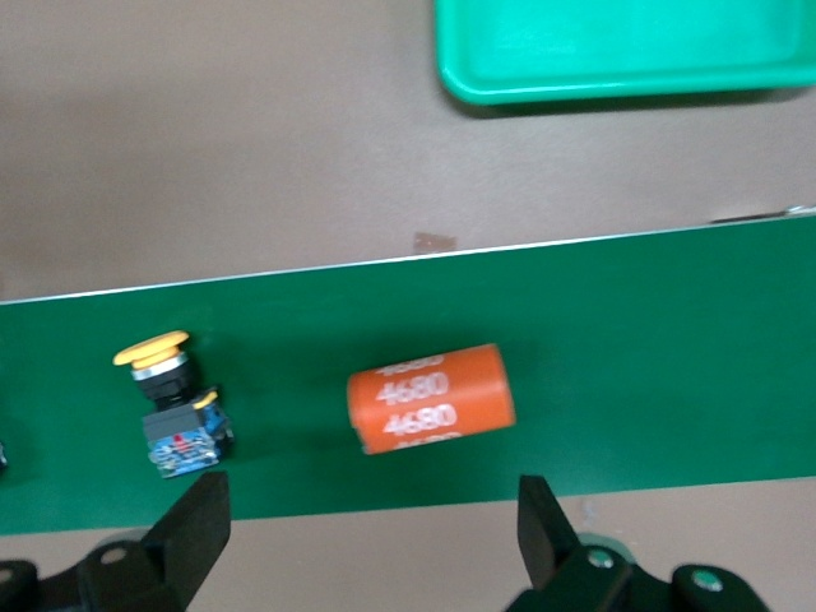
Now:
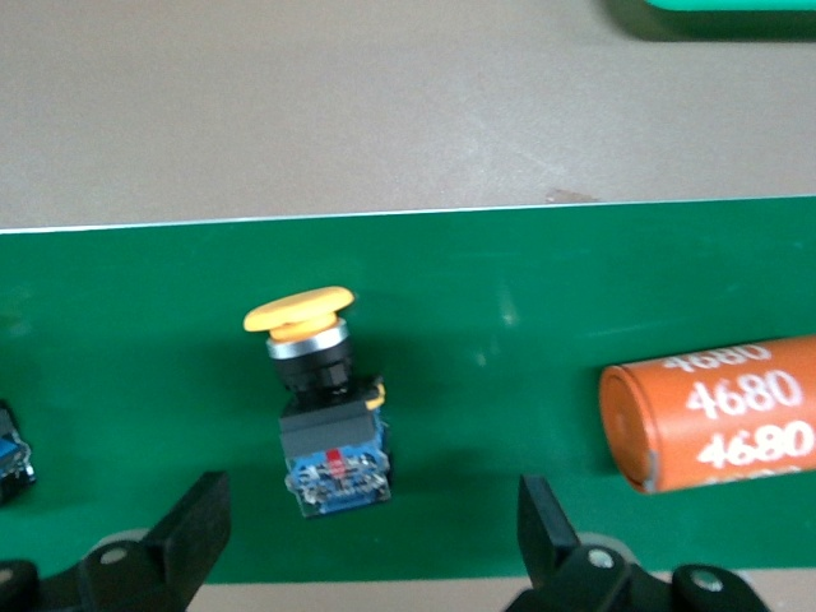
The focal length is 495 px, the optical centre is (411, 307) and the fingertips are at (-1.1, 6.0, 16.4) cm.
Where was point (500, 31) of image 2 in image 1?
[366, 120]
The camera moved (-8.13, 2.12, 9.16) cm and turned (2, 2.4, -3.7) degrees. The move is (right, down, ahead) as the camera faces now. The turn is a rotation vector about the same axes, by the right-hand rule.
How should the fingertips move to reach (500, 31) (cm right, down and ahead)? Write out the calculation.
Same point in image 1: (366, 120)
Lens distortion: small
With the camera's turn undone = (366, 120) rotated by (-2, -2.4, 3.7) degrees = (357, 136)
Parallax in x = 357 − 500 = -143 px
Pixels from centre = 357 − 411 = -54 px
Depth = (focal length × move right − pixels from centre × move ahead) / parallax = (495 × (-8.13) − (-54) × 9.16) / (-143) = (-4024.35 − (-494.64)) / (-143) = -3529.71 / (-143) = 24.7 cm
Right of the camera ≈ 4.5 cm
Down from the camera ≈ -14.0 cm
Offset = (right, down, depth) − fingertips = (4.5, -14.0, 24.7) − (-1.1, 6.0, 16.4) = (5.6, -20.0, 8.3) cm
If I closed now, would that point be between the fingertips? no
